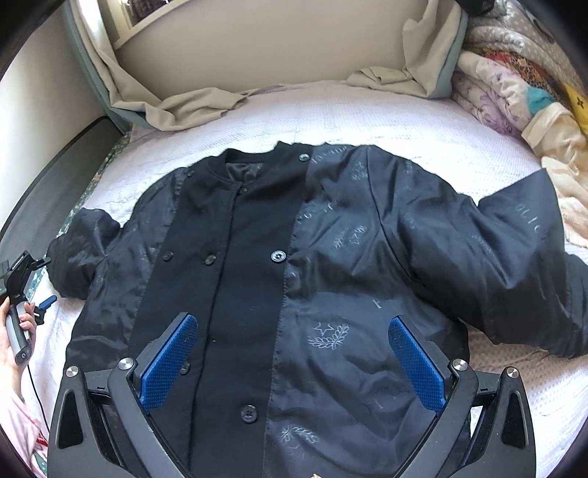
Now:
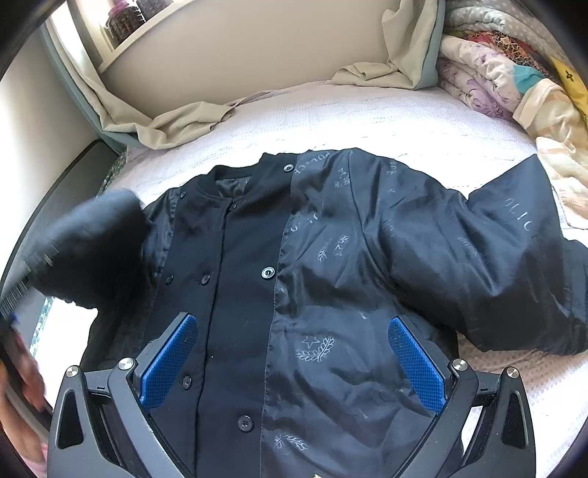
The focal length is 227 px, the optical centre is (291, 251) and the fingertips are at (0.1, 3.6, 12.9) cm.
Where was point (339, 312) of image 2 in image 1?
[354, 300]
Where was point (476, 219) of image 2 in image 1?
[489, 220]
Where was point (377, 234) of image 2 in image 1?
[396, 226]
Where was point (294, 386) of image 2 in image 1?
[307, 374]
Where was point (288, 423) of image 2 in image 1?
[297, 413]
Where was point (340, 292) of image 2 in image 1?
[356, 280]
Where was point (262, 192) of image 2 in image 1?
[275, 178]
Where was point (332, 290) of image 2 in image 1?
[347, 277]
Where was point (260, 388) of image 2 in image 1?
[267, 375]
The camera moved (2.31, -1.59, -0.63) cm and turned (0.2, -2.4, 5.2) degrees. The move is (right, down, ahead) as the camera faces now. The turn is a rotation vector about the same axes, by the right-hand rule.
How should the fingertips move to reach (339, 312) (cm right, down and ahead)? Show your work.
In image 1: (354, 300)
Lens distortion: small
Corrected for the turn = (354, 300) rotated by (-0.2, 2.4, -5.2) degrees = (369, 295)
Disparity in x = 369 − 339 = 30 px
Pixels from centre = 369 − 291 = 78 px
Depth = (focal length × move right − pixels from centre × move ahead) / disparity = (227 × 2.31 − 78 × (-0.63)) / 30 = (524.37 − (-49.14)) / 30 = 573.51 / 30 = 19.1 cm
Right of the camera ≈ 4.2 cm
Down from the camera ≈ 5.3 cm
From the fingertips = (right, down, depth) − fingertips = (4.2, 5.3, 19.1) − (0.1, 3.6, 12.9) = (4.1, 1.7, 6.2) cm
Would the fingertips close on that exact spot? no
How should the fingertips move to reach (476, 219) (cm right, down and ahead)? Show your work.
In image 1: (489, 220)
Lens distortion: too large to triangulate
Estimated depth ≈ 14.0 cm
Right of the camera ≈ 15.3 cm
Down from the camera ≈ -2.6 cm
From the fingertips = (right, down, depth) − fingertips = (15.3, -2.6, 14.0) − (0.1, 3.6, 12.9) = (15.2, -6.2, 1.1) cm
Would the fingertips close on that exact spot? no
